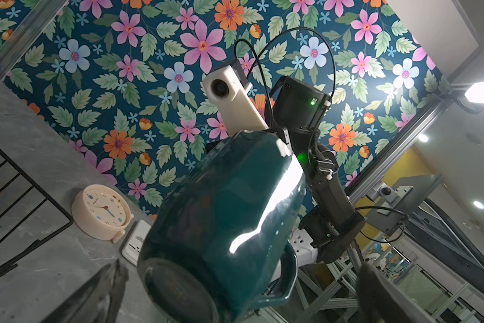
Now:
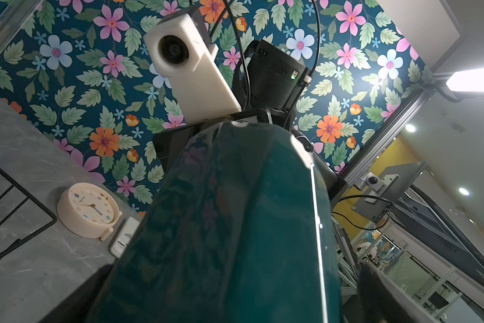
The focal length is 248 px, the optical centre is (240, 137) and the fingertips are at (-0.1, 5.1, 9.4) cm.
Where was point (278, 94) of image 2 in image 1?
[302, 117]
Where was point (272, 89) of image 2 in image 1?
[297, 113]
